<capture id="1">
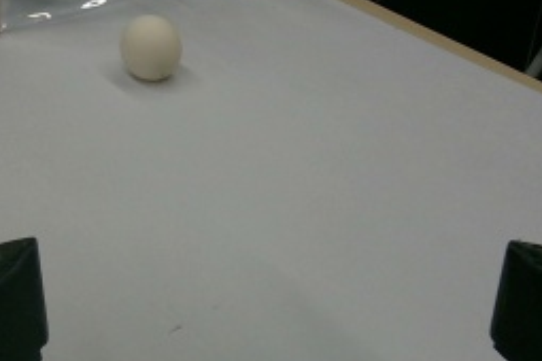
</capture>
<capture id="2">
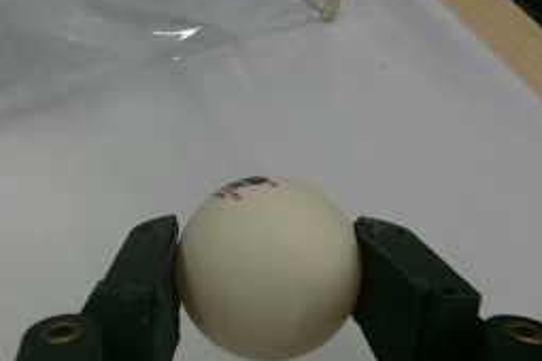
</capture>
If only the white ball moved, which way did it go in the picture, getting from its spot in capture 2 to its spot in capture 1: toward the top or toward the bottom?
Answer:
toward the top
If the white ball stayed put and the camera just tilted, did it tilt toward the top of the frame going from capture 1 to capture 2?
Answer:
yes
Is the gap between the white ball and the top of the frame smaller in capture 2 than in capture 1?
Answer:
no
